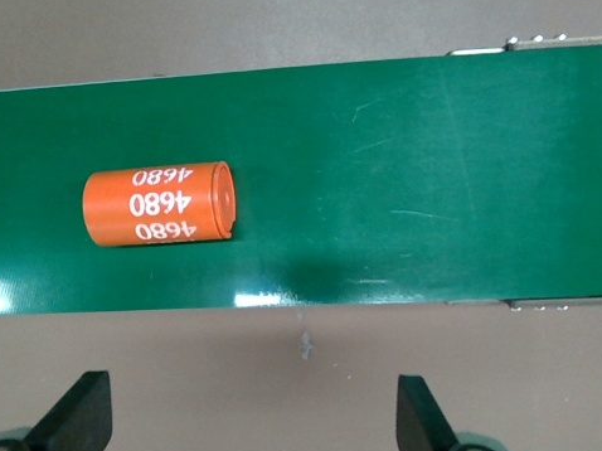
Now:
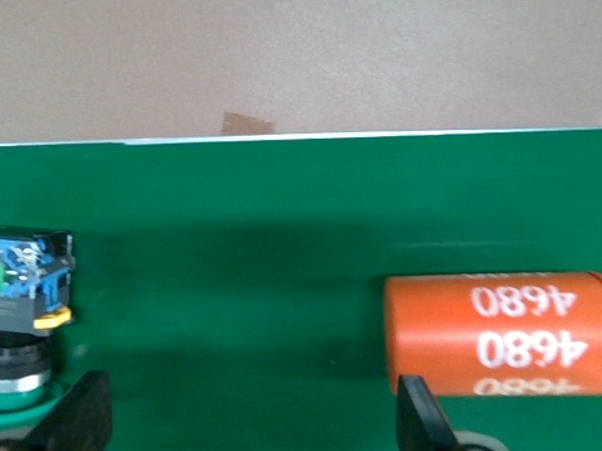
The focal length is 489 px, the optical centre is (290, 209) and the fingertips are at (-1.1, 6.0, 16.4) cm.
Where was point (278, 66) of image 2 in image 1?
[190, 37]
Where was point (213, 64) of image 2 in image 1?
[143, 38]
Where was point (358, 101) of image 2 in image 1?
[248, 61]
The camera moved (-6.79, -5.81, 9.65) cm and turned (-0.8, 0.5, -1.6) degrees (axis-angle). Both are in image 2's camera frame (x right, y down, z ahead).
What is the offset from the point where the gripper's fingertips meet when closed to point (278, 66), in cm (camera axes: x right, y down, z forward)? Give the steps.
Same point in image 1: (190, 37)
Lens distortion: small
With the camera's turn undone = (190, 37) rotated by (0.8, -0.5, 1.6) degrees = (190, 26)
Parallax in x = 190 − 278 = -88 px
Pixels from centre = 190 − 290 = -100 px
Depth = (focal length × move right − pixels from centre × move ahead) / parallax = (489 × (-6.79) − (-100) × 9.65) / (-88) = (-3320.31 − (-965)) / (-88) = -2355.31 / (-88) = 26.8 cm
Right of the camera = (x − centre x) × depth / focal length = (278 − 290) × 26.8 / 489 = -0.7 cm
Down from the camera = (y − centre y) × depth / focal length = (66 − 209) × 26.8 / 489 = -7.8 cm
Offset = (right, down, depth) − fingertips = (-0.7, -7.8, 26.8) − (-1.1, 6.0, 16.4) = (0.4, -13.8, 10.4) cm
Between the fingers? no
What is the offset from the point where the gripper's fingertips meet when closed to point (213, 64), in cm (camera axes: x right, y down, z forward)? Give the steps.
Same point in image 1: (143, 38)
Lens distortion: small
With the camera's turn undone = (143, 38) rotated by (0.8, -0.5, 1.6) degrees = (143, 26)
Parallax in x = 143 − 213 = -70 px
Pixels from centre = 143 − 290 = -147 px
Depth = (focal length × move right − pixels from centre × move ahead) / parallax = (489 × (-6.79) − (-147) × 9.65) / (-70) = (-3320.31 − (-1418.55)) / (-70) = -1901.76 / (-70) = 27.2 cm
Right of the camera = (x − centre x) × depth / focal length = (213 − 290) × 27.2 / 489 = -4.3 cm
Down from the camera = (y − centre y) × depth / focal length = (64 − 209) × 27.2 / 489 = -8.1 cm
Offset = (right, down, depth) − fingertips = (-4.3, -8.1, 27.2) − (-1.1, 6.0, 16.4) = (-3.2, -14.1, 10.8) cm
Between the fingers? no
